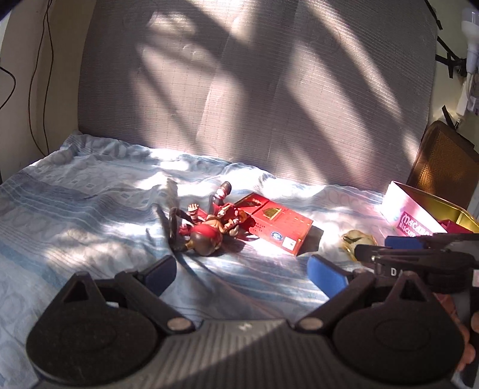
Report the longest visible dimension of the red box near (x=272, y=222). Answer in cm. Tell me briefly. I make the red box near (x=272, y=222) about 8.6cm.
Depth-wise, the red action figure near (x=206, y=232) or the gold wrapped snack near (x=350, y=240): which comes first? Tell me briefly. The red action figure is closer.
